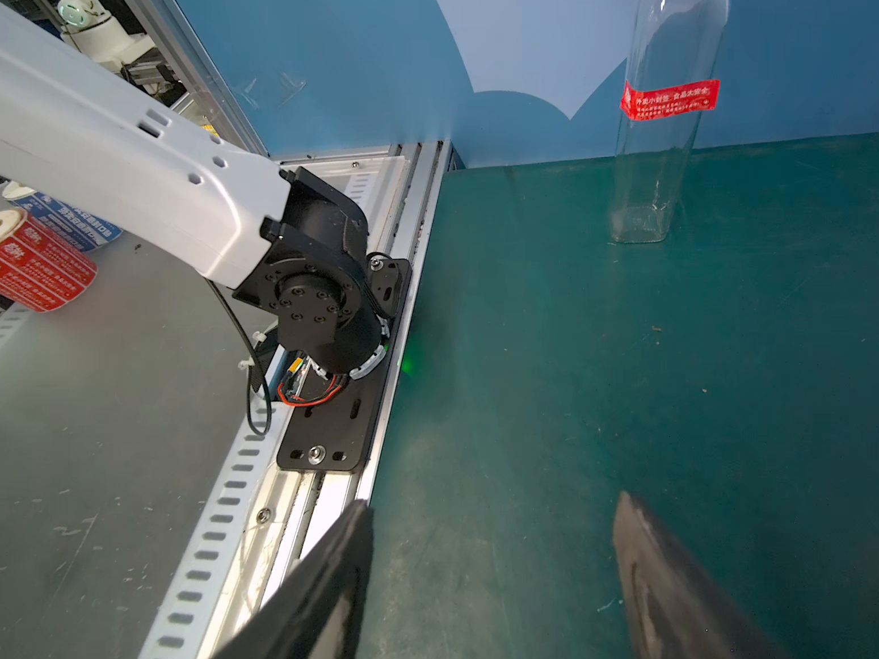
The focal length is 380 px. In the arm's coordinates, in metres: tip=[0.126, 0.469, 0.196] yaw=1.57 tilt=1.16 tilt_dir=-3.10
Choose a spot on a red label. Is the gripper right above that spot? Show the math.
Red label: at (688, 97)
Where the gripper would land: (519, 598)
Gap right in the image ≈ 0.141 m
Gap up in the image ≈ 0.264 m
Image right, in the arm's axes = (cos(yaw), sin(yaw)) = (cos(1.57), sin(1.57)) = (0.001, 1.000)
Image up, in the arm's axes = (-sin(yaw), cos(yaw)) = (-1.000, 0.001)
Move = gap right × image right + gap up × image up = 0.141 × (0.001, 1.000) + 0.264 × (-1.000, 0.001) = (-0.264, 0.141) m
Goal = tip + move = (0.126, 0.469) + (-0.264, 0.141) = (-0.138, 0.610) m
Distance to move = √((-0.264)² + 0.141²) = 0.299 m
Lined up (within 0.02 m)? 0.299 ≥ 0.02, so no
